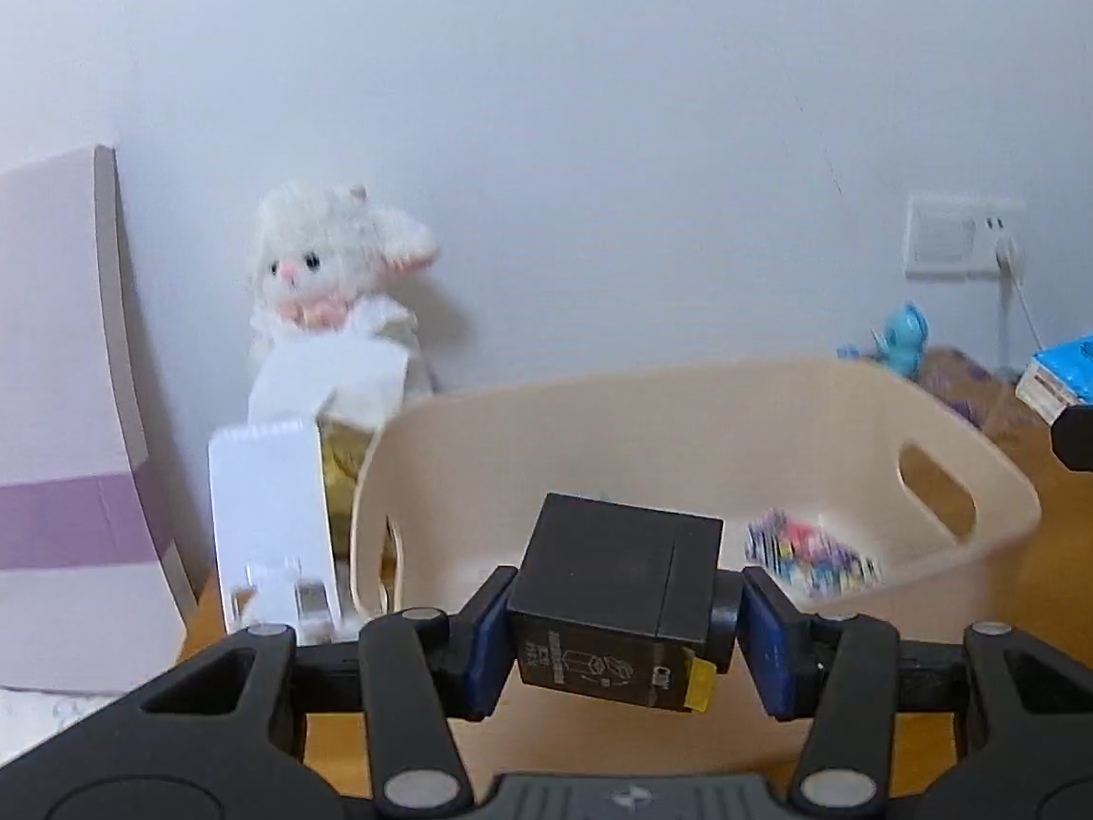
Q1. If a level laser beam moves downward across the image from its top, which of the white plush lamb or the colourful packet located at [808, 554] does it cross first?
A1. the white plush lamb

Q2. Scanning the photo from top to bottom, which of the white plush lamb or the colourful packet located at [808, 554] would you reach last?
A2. the colourful packet

